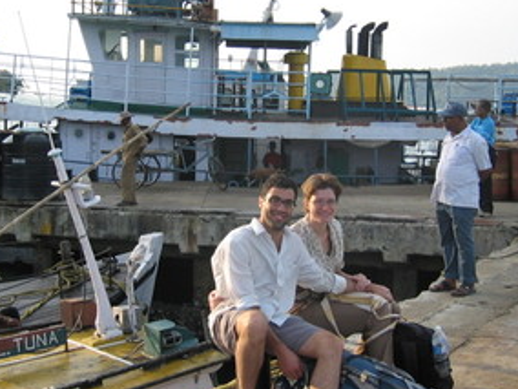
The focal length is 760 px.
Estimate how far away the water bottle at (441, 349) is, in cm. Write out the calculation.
Edges: (439, 326), (443, 378)
True span ≈ 27.9 cm
Span in the image = √((443 − 439)² + (378 − 326)²) = 52 px
Depth = focal length × true span / span in the image = 760 × 27.9 / 52 = 407.8 cm
